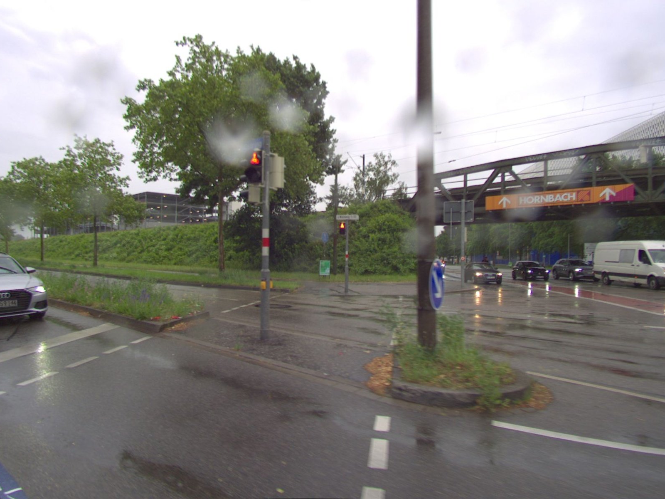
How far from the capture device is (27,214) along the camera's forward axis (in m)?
45.1

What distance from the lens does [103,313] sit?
29.5 feet

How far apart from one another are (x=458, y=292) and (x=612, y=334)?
13039 millimetres

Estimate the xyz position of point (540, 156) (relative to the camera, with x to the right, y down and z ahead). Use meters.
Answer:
(14.77, -6.43, 30.45)

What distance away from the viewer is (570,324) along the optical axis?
1010cm

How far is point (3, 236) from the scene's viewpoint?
6564 centimetres

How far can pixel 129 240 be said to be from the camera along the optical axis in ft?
208

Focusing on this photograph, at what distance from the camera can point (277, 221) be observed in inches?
1226

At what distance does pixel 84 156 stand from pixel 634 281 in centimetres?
3991

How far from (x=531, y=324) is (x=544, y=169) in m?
24.0

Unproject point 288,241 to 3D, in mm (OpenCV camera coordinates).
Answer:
(-3641, -620, 33767)

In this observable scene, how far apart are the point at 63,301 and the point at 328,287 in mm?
12720

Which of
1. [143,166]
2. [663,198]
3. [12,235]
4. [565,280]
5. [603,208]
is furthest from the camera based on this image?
[12,235]

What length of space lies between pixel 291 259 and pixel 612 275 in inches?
877

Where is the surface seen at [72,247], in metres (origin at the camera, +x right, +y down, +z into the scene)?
(-49.89, -0.31, 76.62)

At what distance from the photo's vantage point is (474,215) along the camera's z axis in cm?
2278

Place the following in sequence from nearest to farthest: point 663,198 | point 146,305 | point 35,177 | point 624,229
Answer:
point 146,305, point 663,198, point 35,177, point 624,229

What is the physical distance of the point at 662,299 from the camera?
21.8m

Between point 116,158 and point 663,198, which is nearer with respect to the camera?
point 663,198

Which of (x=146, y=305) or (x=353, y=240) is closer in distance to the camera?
(x=146, y=305)

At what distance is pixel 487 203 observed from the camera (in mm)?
32426

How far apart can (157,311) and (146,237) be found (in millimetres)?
58032

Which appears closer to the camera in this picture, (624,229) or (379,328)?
(379,328)
